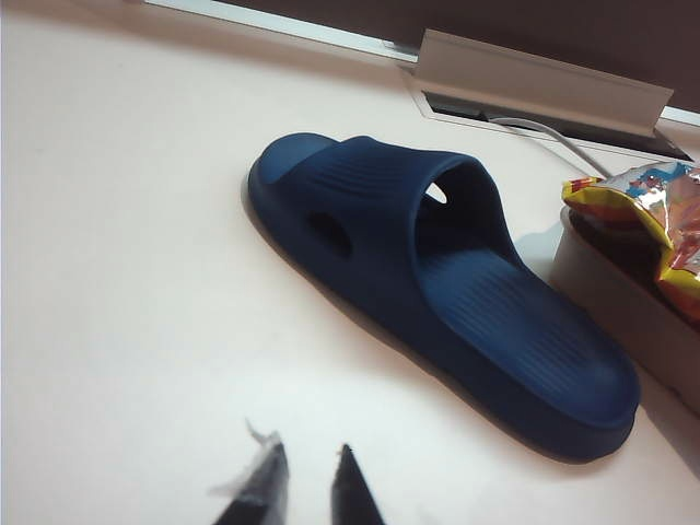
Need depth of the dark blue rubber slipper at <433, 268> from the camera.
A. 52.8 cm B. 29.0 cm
B
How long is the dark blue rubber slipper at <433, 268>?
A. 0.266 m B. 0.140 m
A
